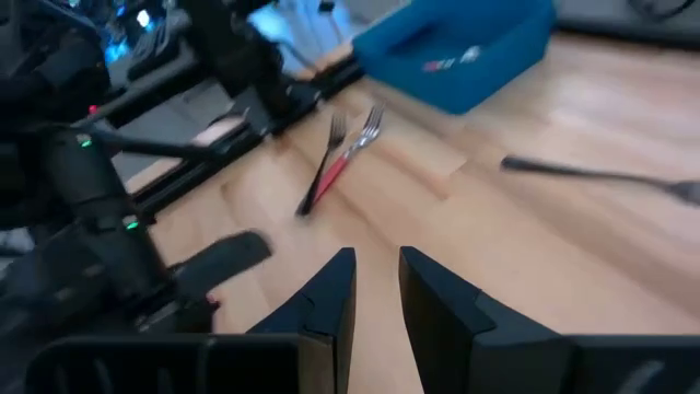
**Question:** depth of the spot at [567, 229]
Answer in millimetres.
**Answer:** 302mm

**Question:** the spot at [146, 106] further than 600mm from cam
**Answer:** yep

**Question:** Which has the lower depth value, the spot at [636, 57] or the spot at [30, 180]?
**Answer:** the spot at [30, 180]

**Question:** Camera distance of the spot at [598, 207] (millimetres)?
**Answer:** 305mm

**Question:** Depth estimate for the spot at [426, 243], please. Answer in millimetres.
**Answer:** 346mm

**Question:** Depth to the spot at [631, 124], please. Answer in millimetres.
**Answer:** 352mm

